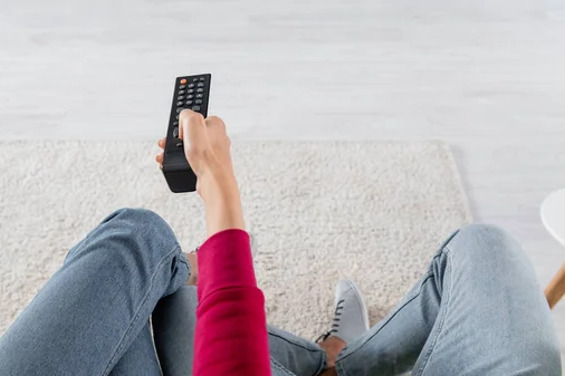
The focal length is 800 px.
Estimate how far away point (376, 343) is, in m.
1.764
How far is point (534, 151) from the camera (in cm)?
275.9
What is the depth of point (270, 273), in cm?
237.6
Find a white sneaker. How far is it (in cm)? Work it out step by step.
Pixel: (348, 312)
Endpoints: (346, 343), (351, 280)
Apparent span = √((351 − 346)² + (343 − 280)²) = 63 px
Physical span ≈ 17.0 cm
Distance = focal length × physical span / apparent span = 800 × 17.0 / 63 = 215.9 cm
